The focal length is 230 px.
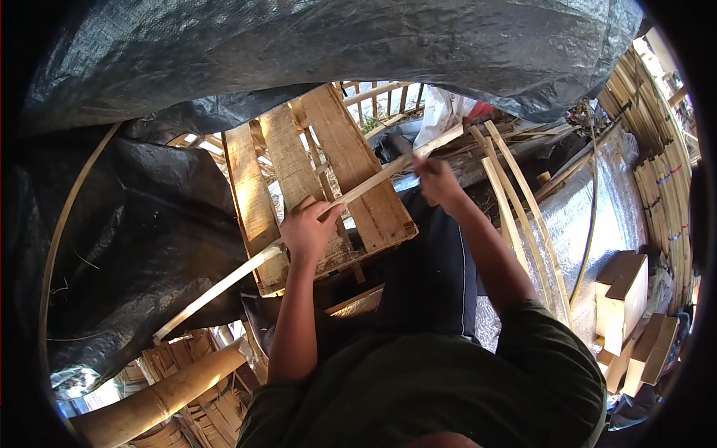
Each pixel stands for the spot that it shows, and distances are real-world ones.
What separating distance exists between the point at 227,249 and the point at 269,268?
417mm

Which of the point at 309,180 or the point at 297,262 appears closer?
the point at 297,262

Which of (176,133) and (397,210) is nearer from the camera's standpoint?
(397,210)

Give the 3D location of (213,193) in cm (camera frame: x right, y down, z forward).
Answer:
(-53.1, -9.0, 73.0)

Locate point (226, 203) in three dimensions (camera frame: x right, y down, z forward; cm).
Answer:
(-49.3, -5.7, 77.1)

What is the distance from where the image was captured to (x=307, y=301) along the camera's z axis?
38.5 cm

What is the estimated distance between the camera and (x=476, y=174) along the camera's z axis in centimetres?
99.8

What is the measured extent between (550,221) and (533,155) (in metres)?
0.790

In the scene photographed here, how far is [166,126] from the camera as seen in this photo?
20.24 inches

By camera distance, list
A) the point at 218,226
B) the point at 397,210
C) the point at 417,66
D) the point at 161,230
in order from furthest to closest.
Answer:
the point at 218,226, the point at 161,230, the point at 397,210, the point at 417,66

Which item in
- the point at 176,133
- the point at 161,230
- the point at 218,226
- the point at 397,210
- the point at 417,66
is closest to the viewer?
the point at 417,66

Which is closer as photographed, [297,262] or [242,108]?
[297,262]

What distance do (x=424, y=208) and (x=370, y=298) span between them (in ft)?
0.924

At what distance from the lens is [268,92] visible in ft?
1.616

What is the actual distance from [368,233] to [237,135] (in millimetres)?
434

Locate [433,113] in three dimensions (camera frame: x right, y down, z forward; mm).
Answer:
(324, -437, 848)

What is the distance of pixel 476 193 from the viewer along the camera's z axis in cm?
109.9

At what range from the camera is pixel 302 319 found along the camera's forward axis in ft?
1.196

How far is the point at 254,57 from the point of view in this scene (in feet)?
0.800

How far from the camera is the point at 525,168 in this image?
110.1cm

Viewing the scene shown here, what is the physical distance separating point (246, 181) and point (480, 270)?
21.20 inches

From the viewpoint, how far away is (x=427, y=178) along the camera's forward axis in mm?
396

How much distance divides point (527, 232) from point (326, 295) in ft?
2.176
